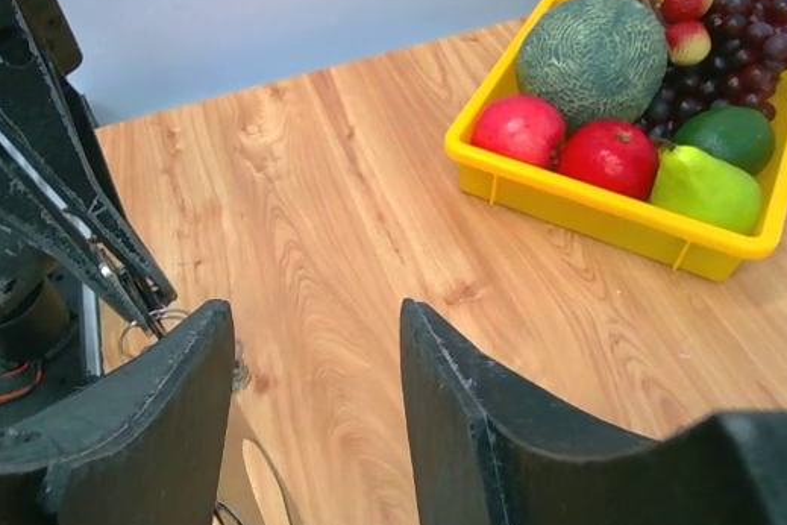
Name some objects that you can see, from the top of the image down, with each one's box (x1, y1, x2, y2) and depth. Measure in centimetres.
red apple: [666, 21, 713, 67]; 54.0 cm
red apple: [470, 94, 566, 168]; 51.6 cm
red pomegranate: [557, 120, 660, 200]; 49.3 cm
green pear: [649, 146, 763, 235]; 45.7 cm

